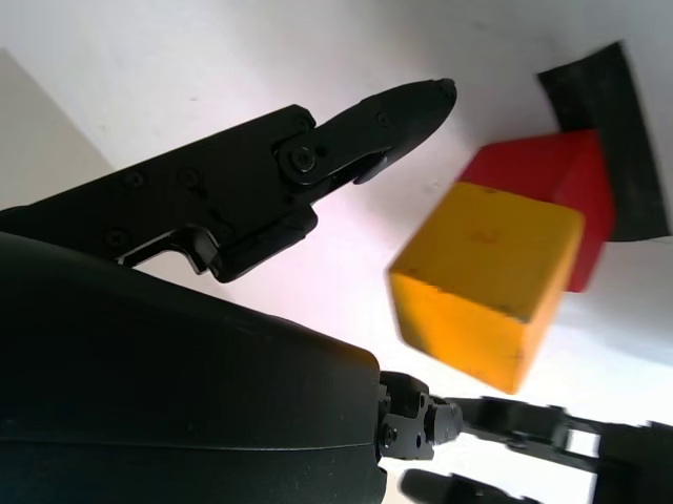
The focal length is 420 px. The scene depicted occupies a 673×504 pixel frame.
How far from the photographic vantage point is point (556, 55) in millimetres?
152

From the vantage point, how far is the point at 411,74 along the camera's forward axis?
19.6cm

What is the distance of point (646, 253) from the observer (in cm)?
17.3

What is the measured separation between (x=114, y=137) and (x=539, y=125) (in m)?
0.48

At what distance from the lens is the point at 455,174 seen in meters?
0.22

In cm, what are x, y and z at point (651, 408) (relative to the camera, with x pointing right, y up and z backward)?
(17.7, -9.0, -23.7)

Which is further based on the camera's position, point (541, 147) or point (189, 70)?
point (189, 70)

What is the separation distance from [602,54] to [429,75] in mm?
74

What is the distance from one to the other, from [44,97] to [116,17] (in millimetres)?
323

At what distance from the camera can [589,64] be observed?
0.457 feet

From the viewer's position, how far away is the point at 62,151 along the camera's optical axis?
0.57 m

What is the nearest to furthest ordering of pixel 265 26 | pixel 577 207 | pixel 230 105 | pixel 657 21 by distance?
1. pixel 657 21
2. pixel 577 207
3. pixel 265 26
4. pixel 230 105

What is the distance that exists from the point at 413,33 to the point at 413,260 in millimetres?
109

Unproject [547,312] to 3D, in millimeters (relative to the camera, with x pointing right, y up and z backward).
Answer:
(62, -18, -126)

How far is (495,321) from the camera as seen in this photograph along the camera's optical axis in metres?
0.12

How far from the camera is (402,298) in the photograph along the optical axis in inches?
5.72

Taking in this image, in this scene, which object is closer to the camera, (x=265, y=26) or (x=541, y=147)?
(x=541, y=147)

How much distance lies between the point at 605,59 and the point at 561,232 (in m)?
0.06

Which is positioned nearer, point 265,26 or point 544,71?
point 544,71

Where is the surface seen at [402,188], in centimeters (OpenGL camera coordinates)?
(3.5, 3.9, -25.2)

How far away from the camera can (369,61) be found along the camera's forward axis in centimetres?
20.5

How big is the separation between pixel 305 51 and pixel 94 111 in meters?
0.37

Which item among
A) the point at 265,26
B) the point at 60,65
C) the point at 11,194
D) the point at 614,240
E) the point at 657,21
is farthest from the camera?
the point at 11,194
